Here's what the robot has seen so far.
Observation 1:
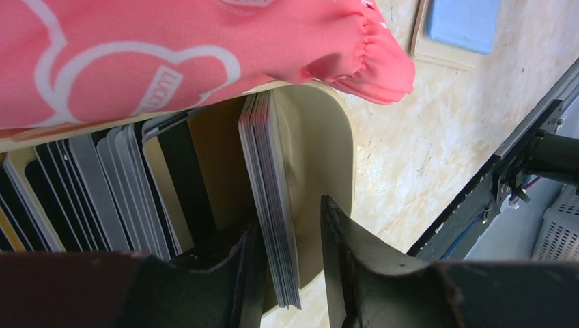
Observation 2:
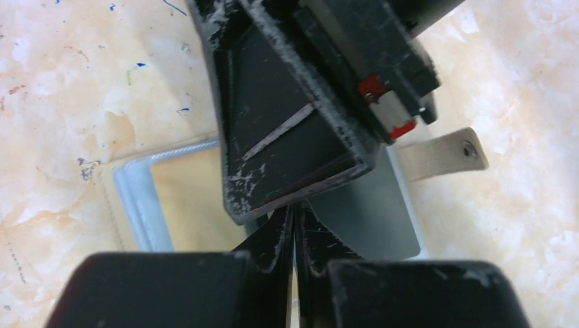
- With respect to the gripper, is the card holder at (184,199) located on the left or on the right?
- Left.
